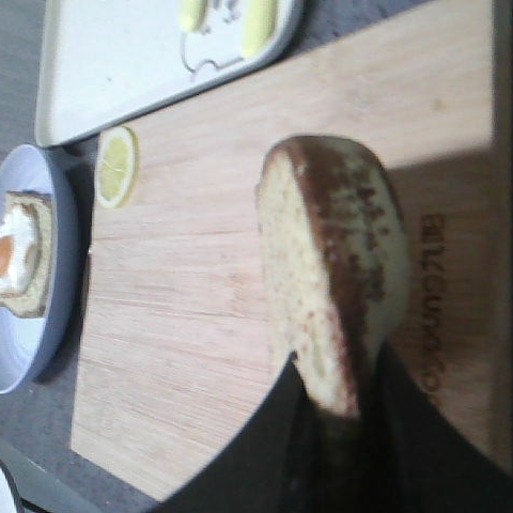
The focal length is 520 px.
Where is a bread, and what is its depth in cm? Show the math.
Location: (333, 241)
Edges: (322, 135), (353, 418)
Size in pixels = sqrt((353 - 322)^2 + (418 - 135)^2) = 285 px
Physical size ≈ 5.2 cm
Depth = focal length * physical size / size in pixels = 520 * 5.2 / 285 = 9.5 cm
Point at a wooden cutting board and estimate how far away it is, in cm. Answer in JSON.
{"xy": [175, 373], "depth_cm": 30.8}
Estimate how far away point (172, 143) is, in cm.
34.3
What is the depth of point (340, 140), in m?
0.10
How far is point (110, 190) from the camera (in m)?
0.39
